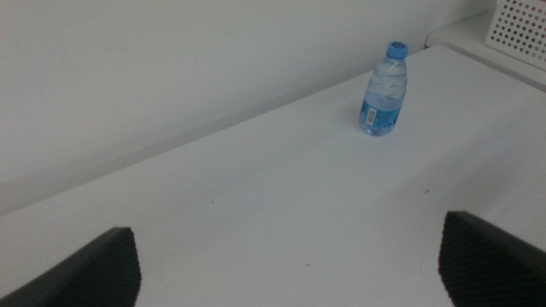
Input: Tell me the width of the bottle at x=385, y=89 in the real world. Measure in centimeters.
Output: Maybe 6.3 centimeters.
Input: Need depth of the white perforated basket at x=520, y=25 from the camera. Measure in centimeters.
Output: Approximately 89.1 centimeters.
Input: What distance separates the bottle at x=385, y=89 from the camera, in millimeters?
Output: I'd say 634 millimeters.
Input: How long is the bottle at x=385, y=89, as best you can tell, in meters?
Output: It's about 0.164 meters long.
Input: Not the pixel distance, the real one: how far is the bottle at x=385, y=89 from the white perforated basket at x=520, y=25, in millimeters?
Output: Roughly 501 millimeters in a straight line.
